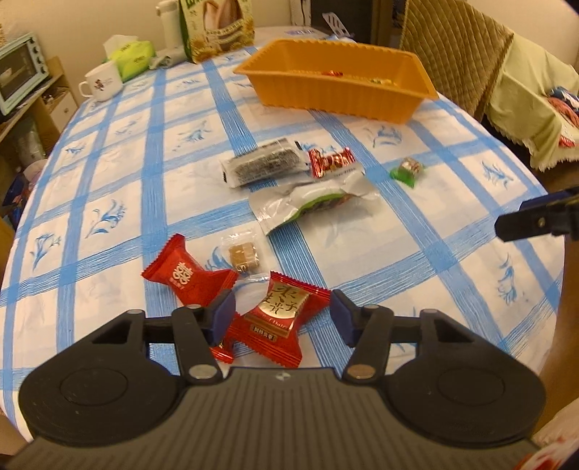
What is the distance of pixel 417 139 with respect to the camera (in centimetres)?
31.8

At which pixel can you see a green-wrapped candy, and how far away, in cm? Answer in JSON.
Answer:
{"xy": [409, 170], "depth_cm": 26.2}

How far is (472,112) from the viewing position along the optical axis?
2.216 ft

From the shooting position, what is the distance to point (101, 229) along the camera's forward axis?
25.7cm

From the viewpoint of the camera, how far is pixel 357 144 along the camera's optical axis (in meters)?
0.310

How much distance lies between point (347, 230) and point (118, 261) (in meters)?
0.221

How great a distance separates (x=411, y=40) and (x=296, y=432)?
1.147 metres

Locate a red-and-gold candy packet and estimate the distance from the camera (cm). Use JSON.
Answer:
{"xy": [279, 320], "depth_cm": 15.8}

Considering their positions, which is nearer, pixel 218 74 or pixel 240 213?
pixel 240 213

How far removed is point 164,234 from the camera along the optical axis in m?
0.246

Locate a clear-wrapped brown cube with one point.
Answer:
(244, 255)

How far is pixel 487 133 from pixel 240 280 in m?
0.445

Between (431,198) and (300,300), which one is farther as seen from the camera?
(431,198)

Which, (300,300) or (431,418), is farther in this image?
(300,300)

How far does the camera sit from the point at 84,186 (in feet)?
1.012

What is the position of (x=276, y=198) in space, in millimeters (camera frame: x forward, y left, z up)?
(247, 5, 27)

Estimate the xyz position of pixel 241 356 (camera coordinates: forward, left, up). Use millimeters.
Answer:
(177, 29, -91)

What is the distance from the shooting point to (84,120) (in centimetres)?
45.5

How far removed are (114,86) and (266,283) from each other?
0.617 meters

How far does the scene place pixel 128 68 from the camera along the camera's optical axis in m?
0.546

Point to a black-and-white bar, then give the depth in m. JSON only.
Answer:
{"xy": [262, 165], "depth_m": 0.265}

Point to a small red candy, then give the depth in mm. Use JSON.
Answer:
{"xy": [331, 161], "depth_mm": 267}

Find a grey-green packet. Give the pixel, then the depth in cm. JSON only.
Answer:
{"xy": [311, 204], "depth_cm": 22.7}
